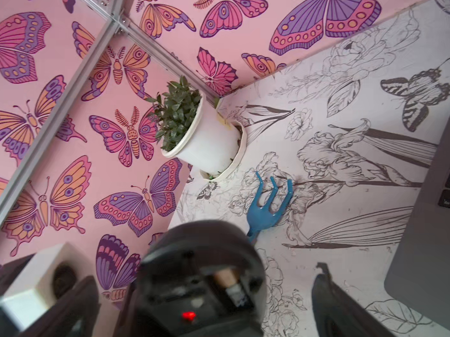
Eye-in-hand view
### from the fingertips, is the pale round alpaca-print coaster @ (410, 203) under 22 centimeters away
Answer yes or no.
I'd need a view that shows the pale round alpaca-print coaster, and this one doesn't.

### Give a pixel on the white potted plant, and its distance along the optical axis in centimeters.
(194, 133), 45 centimeters

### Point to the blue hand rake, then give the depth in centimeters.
(267, 203), 38 centimeters

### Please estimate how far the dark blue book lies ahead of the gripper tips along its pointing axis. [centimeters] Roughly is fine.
There isn't a dark blue book in this view.

